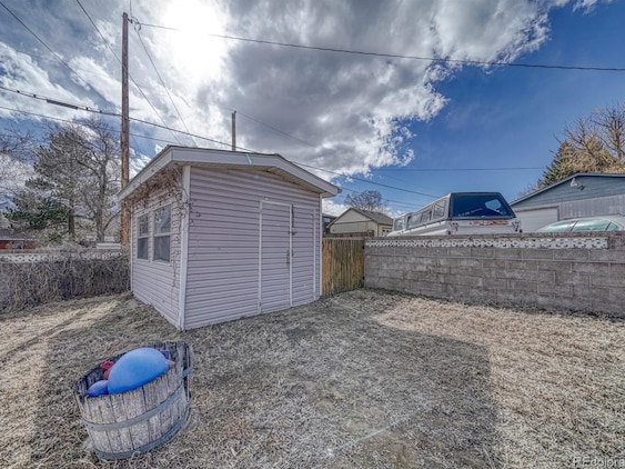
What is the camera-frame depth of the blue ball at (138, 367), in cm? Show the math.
Edges: (107, 388), (167, 358)
True size parallel to the image plane ≈ 43.5 cm
Size in the image = sqrt((167 - 107)^2 + (388 - 358)^2) = 67 px
Focal length ≈ 250 px
Distance = focal length * true size / size in the image = 250 * 43.5 / 67 = 162.3 cm
